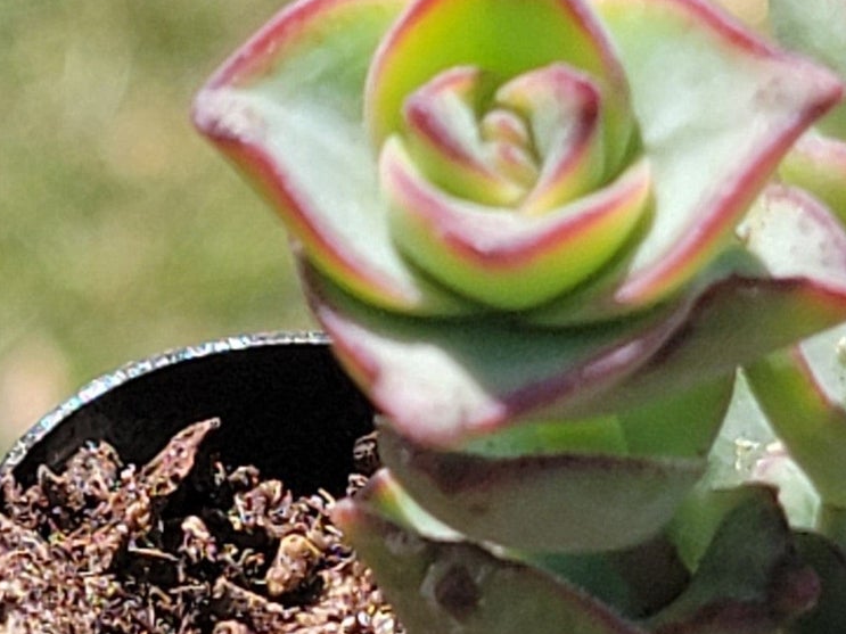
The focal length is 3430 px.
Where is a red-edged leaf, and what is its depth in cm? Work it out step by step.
Position in the image: (317, 132)
Edges: (294, 3), (346, 287)
Span in the image = sqrt((346 - 294)^2 + (287 - 3)^2) = 289 px
Real span: about 1.0 cm
Depth = focal length * real span / span in the image = 3430 * 1.0 / 289 = 11.9 cm
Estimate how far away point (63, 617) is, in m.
0.164
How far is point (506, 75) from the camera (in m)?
0.121
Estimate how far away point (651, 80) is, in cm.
12.0
